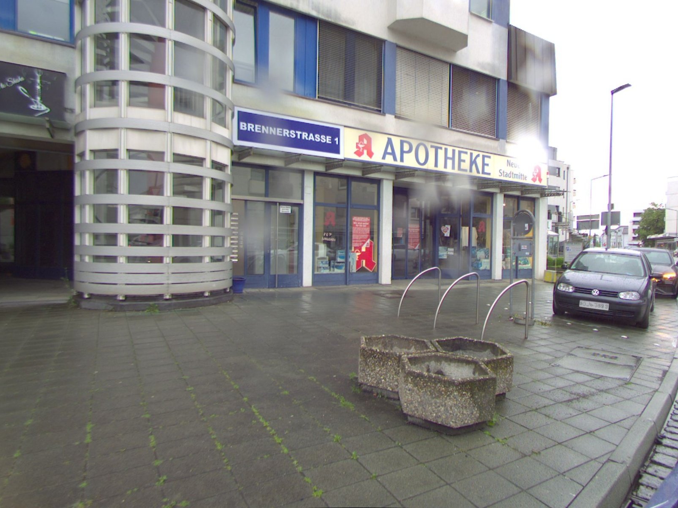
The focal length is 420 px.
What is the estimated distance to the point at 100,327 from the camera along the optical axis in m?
6.19

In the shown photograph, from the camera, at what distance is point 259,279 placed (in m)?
10.8

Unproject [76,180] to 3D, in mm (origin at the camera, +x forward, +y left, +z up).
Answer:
(7964, 4811, 1291)

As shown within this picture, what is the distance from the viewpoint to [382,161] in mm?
12069

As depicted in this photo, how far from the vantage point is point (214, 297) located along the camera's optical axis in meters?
8.16

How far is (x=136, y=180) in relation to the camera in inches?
423

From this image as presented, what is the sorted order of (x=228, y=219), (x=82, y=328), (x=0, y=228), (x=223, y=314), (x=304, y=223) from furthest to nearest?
(x=0, y=228) > (x=304, y=223) > (x=228, y=219) > (x=223, y=314) > (x=82, y=328)

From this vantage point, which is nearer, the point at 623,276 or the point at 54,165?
the point at 623,276

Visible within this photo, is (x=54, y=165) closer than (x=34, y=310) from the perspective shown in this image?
No

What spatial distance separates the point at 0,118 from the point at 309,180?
21.0ft

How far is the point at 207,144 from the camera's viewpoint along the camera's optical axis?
26.3ft

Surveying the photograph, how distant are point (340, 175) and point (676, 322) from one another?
8.41 m

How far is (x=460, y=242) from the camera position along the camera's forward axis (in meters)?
14.8

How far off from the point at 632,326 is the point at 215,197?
9130 mm

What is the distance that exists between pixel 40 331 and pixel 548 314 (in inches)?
347

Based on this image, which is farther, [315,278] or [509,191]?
[509,191]

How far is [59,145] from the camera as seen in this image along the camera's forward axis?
33.5 ft

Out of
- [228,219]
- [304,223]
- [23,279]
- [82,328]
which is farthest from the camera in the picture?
[23,279]

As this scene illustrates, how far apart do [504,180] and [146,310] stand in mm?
12270

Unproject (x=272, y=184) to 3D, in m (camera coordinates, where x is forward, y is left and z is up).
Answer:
(12.42, 1.94, 1.96)

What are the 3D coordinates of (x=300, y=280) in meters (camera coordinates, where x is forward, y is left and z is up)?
(11.28, 1.01, -0.69)

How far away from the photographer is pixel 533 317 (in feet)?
24.7

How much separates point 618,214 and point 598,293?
510 inches
